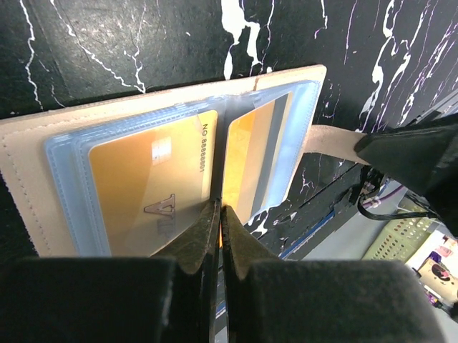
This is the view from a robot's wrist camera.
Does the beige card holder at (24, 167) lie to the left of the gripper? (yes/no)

yes

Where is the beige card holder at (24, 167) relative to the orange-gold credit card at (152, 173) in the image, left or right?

left

